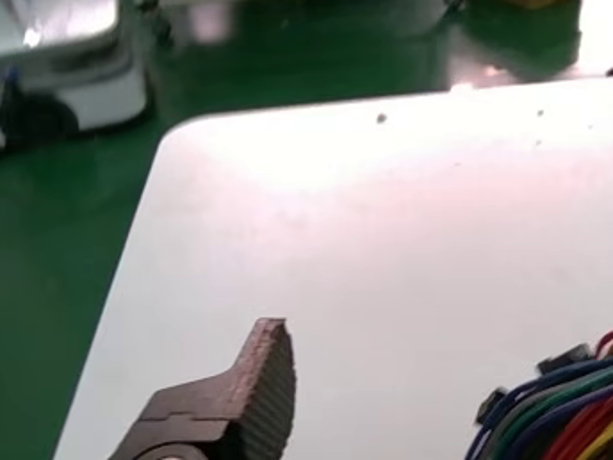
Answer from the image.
Q: Which of the spot at 498,59 and the white table at 444,232 is the camera farther from? If something is missing from the image, reply "unknown".
A: The spot at 498,59.
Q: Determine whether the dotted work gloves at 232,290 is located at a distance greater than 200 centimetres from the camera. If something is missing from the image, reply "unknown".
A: unknown
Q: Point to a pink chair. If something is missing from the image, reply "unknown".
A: unknown
